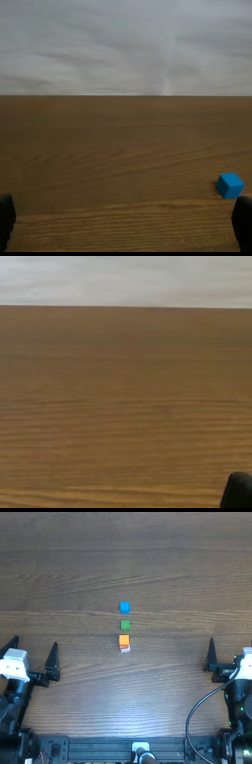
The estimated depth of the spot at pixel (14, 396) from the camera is 15.9 inches.
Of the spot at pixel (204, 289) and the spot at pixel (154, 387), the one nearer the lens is the spot at pixel (154, 387).
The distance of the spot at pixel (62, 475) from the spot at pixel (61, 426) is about 2.6 inches.
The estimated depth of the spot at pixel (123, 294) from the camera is 25.2 inches.
